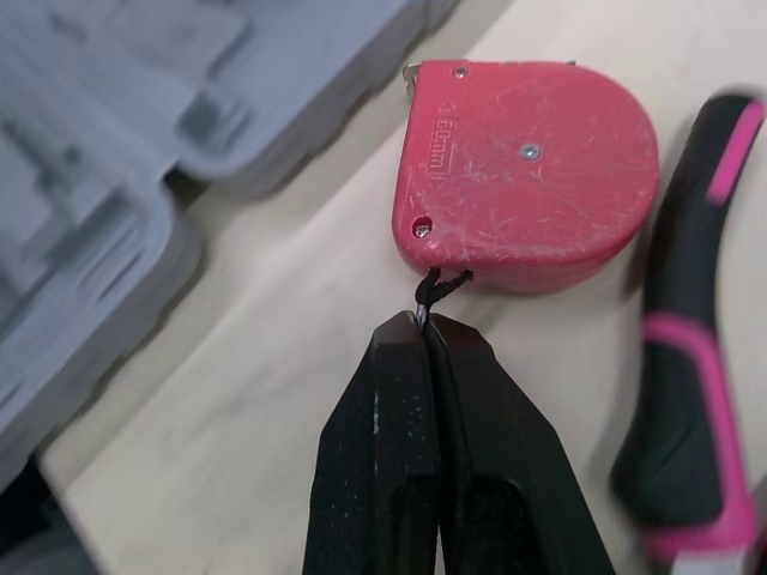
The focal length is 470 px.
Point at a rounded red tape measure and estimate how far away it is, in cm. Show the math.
Location: (526, 179)
Endpoints: (399, 166), (657, 185)
Apparent size = √((657 - 399)² + (185 - 166)²) = 259 px
Actual size ≈ 5.6 cm
Distance from the camera = focal length · actual size / apparent size = 470 · 5.6 / 259 = 10.2 cm
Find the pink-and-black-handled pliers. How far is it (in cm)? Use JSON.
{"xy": [684, 382], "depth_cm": 9.1}
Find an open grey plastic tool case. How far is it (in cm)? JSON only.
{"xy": [109, 179], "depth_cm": 13.3}
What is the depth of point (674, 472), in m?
0.09
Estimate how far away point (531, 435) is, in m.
0.07
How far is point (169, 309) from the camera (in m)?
0.14
